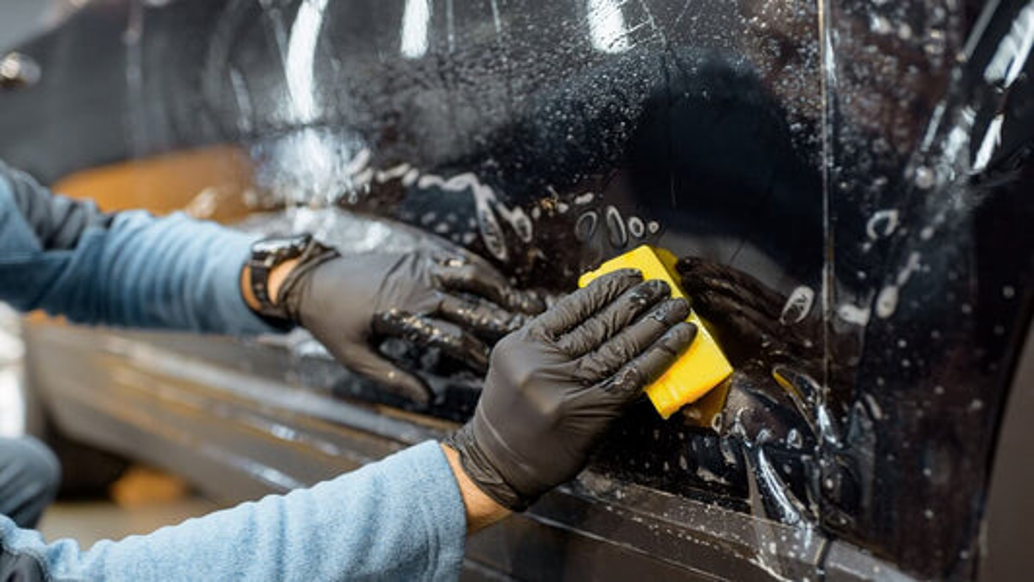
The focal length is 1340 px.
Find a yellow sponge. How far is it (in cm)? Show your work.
Position in the image: (697, 354)
Edges: (637, 249), (699, 396)
Apparent size = √((699 - 637)² + (396 - 249)²) = 160 px
Actual size ≈ 10.5 cm
Depth = focal length × actual size / apparent size = 1340 × 10.5 / 160 = 87.9 cm
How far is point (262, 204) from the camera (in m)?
1.312
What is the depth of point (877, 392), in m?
0.795
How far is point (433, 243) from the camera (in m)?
1.102
